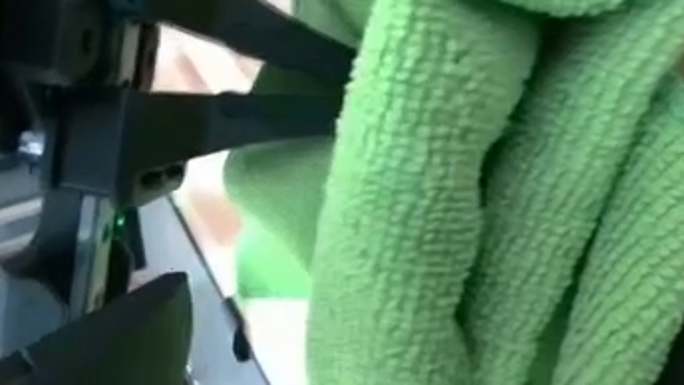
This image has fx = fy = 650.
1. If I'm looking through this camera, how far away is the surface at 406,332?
Around 3.6 in.
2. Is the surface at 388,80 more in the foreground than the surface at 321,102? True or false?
True.
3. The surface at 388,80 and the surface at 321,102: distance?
Around 3.5 in.
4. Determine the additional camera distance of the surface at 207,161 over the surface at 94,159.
Around 10.6 in.
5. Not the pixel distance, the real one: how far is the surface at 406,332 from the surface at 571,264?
Around 1.0 in.
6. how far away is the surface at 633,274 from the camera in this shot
Around 3.3 in.
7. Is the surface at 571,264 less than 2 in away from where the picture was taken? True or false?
False.
